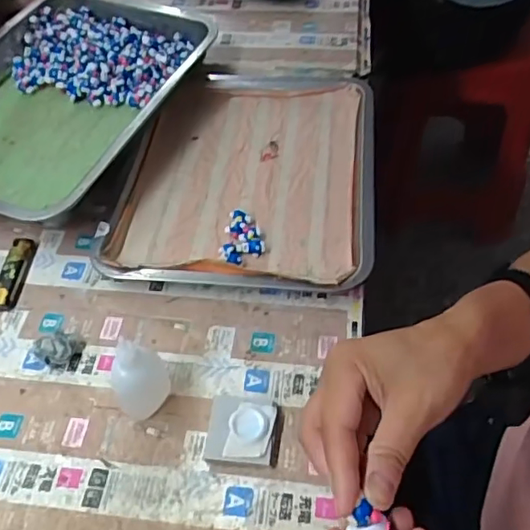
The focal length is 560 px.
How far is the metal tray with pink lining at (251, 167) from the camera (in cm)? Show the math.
Endpoints: (92, 240), (373, 240)
True size ≈ 30.1 cm
Size in the image = 373 - 92 = 281 px
Depth = focal length * true size / size in the image = 560 * 30.1 / 281 = 60.0 cm
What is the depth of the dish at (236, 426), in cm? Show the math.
Endpoints: (207, 431), (274, 440)
True size ≈ 5.2 cm
Size in the image = sqrt((274 - 207)^2 + (440 - 431)^2) = 68 px
Depth = focal length * true size / size in the image = 560 * 5.2 / 68 = 42.8 cm
